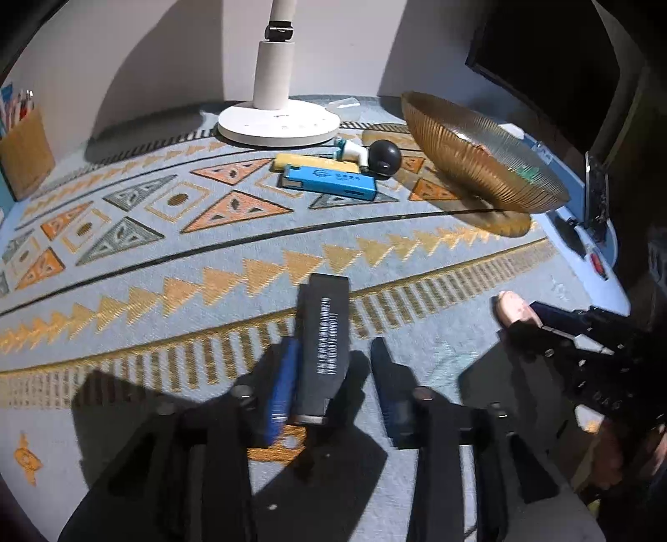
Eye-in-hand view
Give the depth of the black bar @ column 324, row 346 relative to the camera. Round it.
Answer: It's about 0.12 m away.
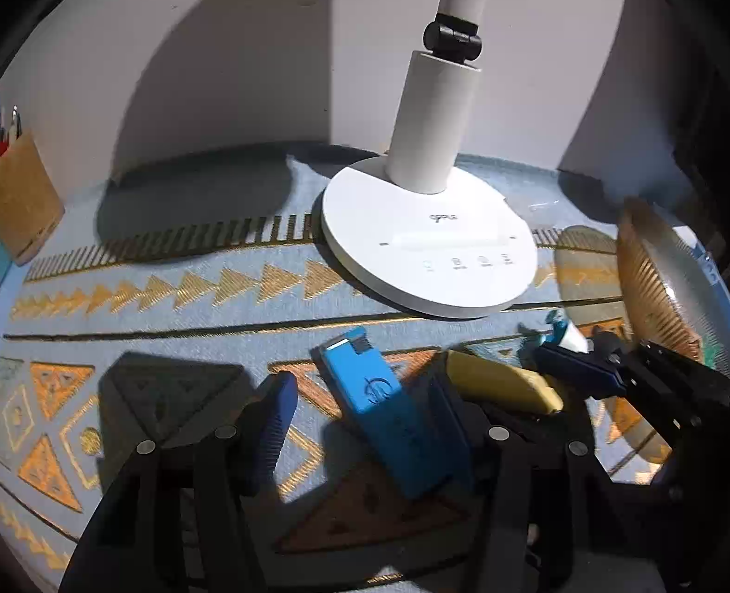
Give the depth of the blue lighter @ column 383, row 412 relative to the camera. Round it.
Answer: It's about 0.11 m away.
